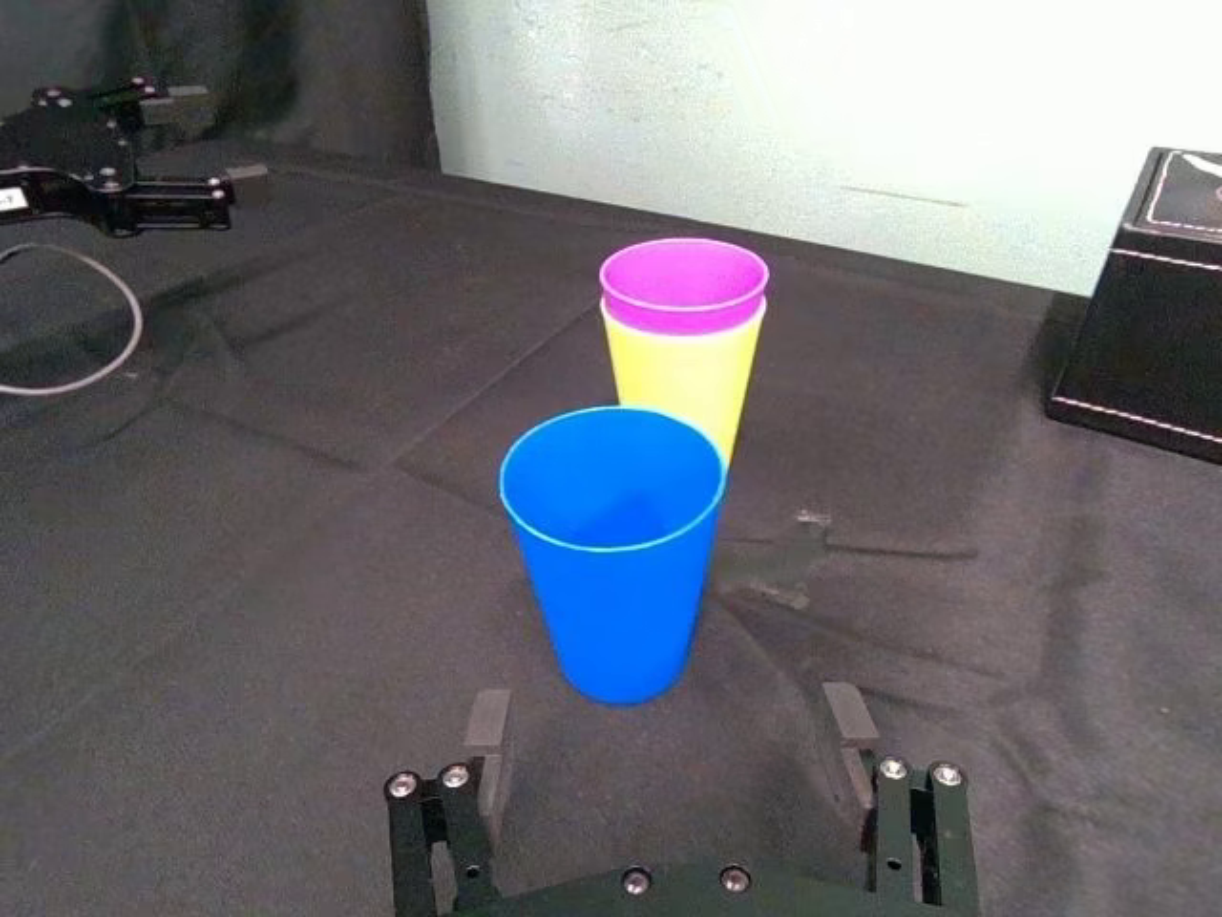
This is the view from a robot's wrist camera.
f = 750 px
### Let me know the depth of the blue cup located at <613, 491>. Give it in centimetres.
25.2 centimetres

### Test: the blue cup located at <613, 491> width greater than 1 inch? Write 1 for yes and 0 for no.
1

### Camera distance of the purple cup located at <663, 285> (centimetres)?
31.0 centimetres

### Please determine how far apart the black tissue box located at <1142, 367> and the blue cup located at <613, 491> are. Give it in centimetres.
24.8 centimetres

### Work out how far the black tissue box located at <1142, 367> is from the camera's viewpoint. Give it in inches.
12.8 inches

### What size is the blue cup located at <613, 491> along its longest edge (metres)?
0.091 metres

